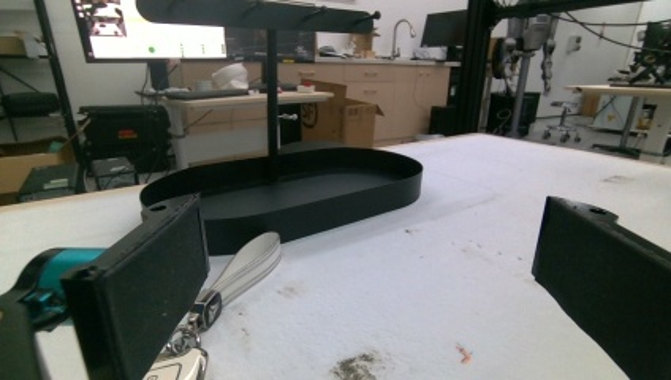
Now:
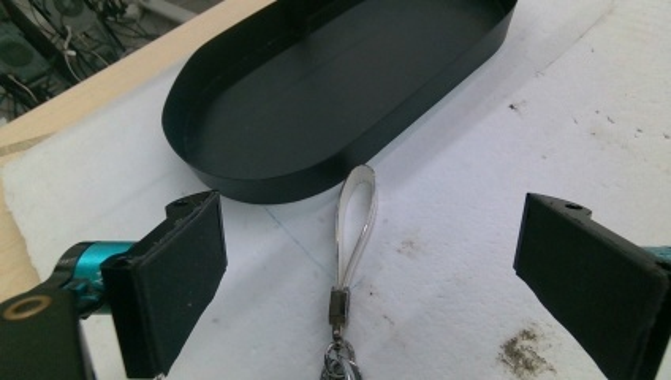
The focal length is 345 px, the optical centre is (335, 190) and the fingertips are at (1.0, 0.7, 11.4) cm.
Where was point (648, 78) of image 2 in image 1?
[511, 230]
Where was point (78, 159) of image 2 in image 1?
[63, 215]
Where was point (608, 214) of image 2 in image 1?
[462, 292]
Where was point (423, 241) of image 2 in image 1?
[302, 289]
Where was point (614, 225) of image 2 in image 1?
[466, 299]
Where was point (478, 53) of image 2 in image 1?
[386, 196]
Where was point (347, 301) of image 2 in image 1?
[214, 307]
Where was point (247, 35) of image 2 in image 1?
[232, 171]
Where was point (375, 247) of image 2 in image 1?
[261, 287]
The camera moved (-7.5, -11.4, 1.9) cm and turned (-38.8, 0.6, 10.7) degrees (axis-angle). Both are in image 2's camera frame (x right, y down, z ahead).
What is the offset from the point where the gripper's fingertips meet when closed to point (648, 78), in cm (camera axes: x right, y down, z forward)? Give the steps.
Match in image 1: (511, 230)
Lens distortion: small
Without the rotation = (511, 230) rotated by (38.8, -0.6, -10.7) degrees = (523, -70)
Parallax in y = -70 - 78 = -148 px
Pixels from centre = -70 - 190 = -260 px
Depth = (focal length × move down - pixels from centre × move ahead) / parallax = (345 × (-11.4) - (-260) × 1.9) / (-148) = (-3933 - (-494)) / (-148) = -3439 / (-148) = 23.2 cm
Right of the camera ≈ 21.2 cm
Down from the camera ≈ -7.6 cm
Offset = (right, down, depth) - fingertips = (21.2, -7.6, 23.2) - (1.0, 0.7, 11.4) = (20.2, -8.3, 11.8) cm
Would the fingertips close on that exact spot? no
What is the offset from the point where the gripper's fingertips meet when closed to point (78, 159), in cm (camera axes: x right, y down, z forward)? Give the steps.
Match in image 1: (63, 215)
Lens distortion: small
Without the rotation = (63, 215) rotated by (38.8, -0.6, -10.7) degrees = (3, 19)
Parallax in y = 19 - 159 = -140 px
Pixels from centre = 19 - 190 = -171 px
Depth = (focal length × move down - pixels from centre × move ahead) / parallax = (345 × (-11.4) - (-171) × 1.9) / (-140) = (-3933 - (-324.9)) / (-140) = -3608.1 / (-140) = 25.8 cm
Right of the camera ≈ -19.5 cm
Down from the camera ≈ -2.3 cm
Offset = (right, down, depth) - fingertips = (-19.5, -2.3, 25.8) - (1.0, 0.7, 11.4) = (-20.5, -3.0, 14.4) cm
Would the fingertips close on that exact spot? no
